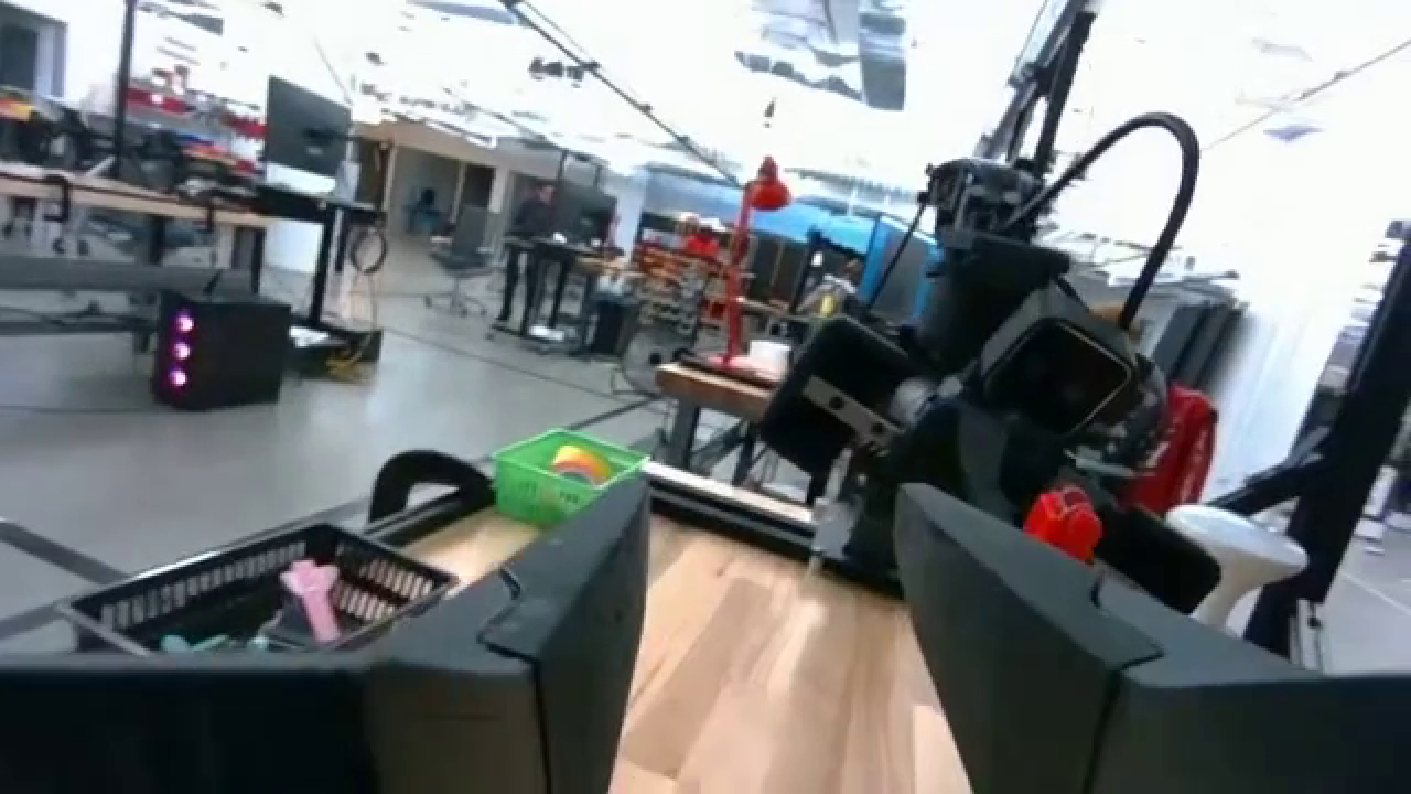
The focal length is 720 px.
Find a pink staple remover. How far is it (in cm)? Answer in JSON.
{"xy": [311, 576], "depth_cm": 43.0}
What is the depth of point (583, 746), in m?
0.072
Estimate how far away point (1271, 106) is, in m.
3.731
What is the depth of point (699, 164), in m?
4.906
